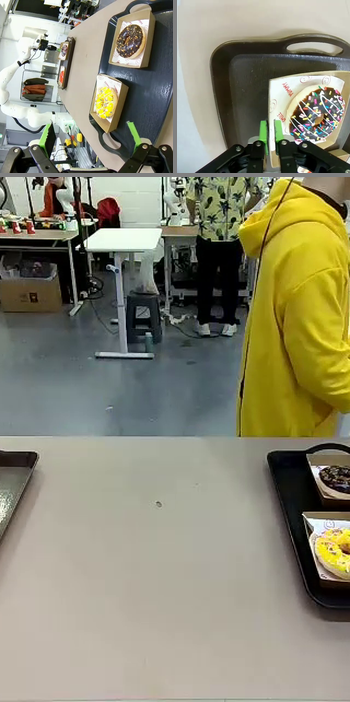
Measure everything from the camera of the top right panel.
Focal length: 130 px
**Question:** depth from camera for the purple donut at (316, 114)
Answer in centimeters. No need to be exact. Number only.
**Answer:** 16

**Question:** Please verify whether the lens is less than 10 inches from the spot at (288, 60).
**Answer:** yes

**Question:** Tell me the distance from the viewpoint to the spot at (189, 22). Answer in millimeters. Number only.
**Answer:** 163

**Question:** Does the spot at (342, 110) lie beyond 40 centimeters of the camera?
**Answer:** no

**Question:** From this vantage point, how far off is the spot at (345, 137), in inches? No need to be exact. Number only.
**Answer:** 10

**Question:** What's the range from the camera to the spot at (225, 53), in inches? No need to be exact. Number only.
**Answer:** 7

